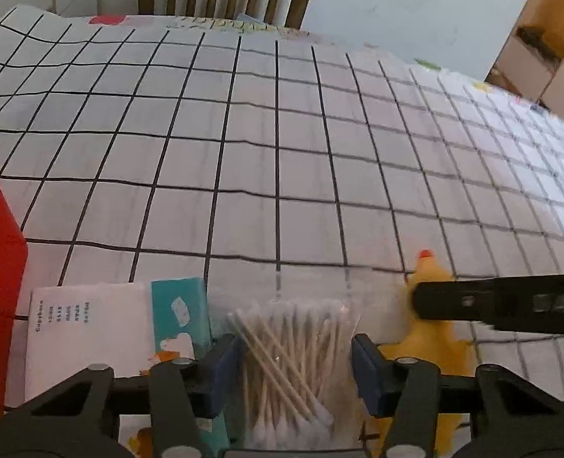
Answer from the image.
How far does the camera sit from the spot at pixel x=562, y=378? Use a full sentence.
The distance between the lens and the spot at pixel x=562, y=378 is 7.5 in.

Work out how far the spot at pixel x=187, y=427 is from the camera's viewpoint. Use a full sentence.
The photo places the spot at pixel x=187, y=427 at a depth of 2.7 in.

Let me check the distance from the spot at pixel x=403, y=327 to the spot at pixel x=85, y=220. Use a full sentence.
The spot at pixel x=85, y=220 lies at a distance from the spot at pixel x=403, y=327 of about 7.4 in.

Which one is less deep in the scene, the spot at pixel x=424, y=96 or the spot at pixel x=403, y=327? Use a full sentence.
Of the spot at pixel x=403, y=327 and the spot at pixel x=424, y=96, the one nearer the lens is the spot at pixel x=403, y=327.

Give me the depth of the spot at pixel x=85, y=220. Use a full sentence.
Measured from the camera, the spot at pixel x=85, y=220 is 7.9 in away.

